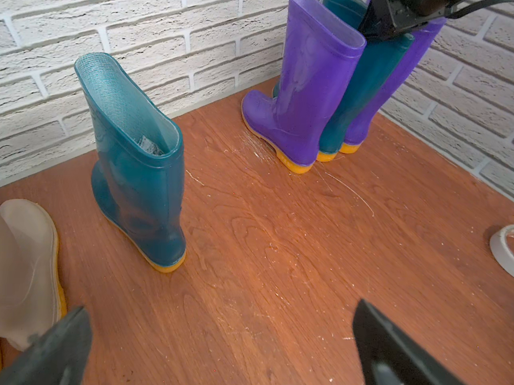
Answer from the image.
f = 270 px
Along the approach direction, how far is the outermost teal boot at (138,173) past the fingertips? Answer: Projected onto the approach axis, the distance from the fingertips to the outermost teal boot at (138,173) comes to 15.3 centimetres.
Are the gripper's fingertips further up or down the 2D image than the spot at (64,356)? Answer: The gripper's fingertips are further up in the 2D image.
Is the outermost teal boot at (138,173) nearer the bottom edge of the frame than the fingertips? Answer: No.
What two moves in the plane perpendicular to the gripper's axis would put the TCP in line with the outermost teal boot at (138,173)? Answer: The alignment correction needed for the outermost teal boot at (138,173) in gripper coordinates is 7.9 centimetres left and 3.4 centimetres down.
